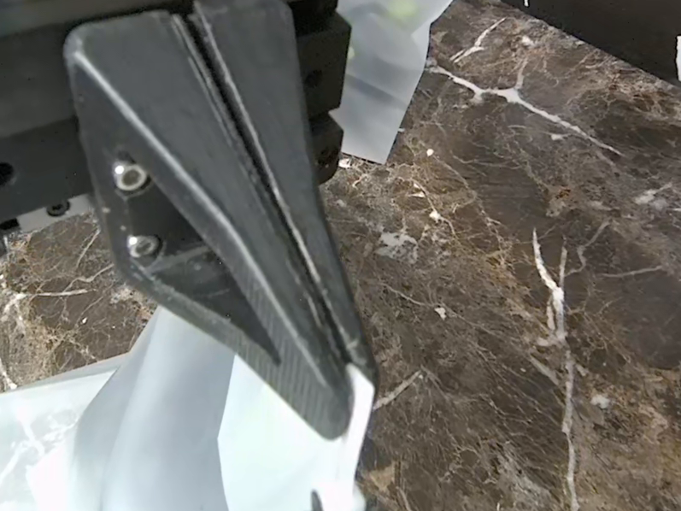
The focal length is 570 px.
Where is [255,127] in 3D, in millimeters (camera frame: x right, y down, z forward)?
(-15, -21, 100)

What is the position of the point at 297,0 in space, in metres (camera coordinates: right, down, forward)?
(-0.010, -0.057, 0.134)

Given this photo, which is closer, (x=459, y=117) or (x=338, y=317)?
(x=338, y=317)

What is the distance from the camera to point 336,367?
91 millimetres

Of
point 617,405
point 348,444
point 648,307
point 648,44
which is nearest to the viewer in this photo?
point 348,444

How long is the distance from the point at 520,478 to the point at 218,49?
278 mm

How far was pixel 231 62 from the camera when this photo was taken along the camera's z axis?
0.103m

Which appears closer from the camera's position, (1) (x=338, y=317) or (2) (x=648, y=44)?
(1) (x=338, y=317)

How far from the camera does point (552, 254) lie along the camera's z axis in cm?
37.9

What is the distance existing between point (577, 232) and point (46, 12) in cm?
35.5

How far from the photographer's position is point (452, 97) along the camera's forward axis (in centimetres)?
47.9

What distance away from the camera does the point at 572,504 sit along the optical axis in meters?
0.301

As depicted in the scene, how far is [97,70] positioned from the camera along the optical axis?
9.6 cm

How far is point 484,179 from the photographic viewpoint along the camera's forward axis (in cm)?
42.4

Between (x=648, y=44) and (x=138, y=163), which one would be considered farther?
(x=648, y=44)

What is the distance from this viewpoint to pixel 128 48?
0.099 metres

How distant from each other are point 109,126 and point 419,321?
294mm

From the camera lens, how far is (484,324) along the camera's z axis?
363mm

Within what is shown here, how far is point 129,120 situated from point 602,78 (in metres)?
0.450

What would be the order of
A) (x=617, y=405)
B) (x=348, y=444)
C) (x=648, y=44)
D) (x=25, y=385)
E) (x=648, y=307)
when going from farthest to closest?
(x=648, y=44) > (x=25, y=385) > (x=648, y=307) > (x=617, y=405) > (x=348, y=444)

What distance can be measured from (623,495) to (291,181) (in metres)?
0.278

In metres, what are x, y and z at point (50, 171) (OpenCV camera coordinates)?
(-0.060, -0.016, 0.117)

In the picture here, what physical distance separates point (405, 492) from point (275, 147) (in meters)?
0.262
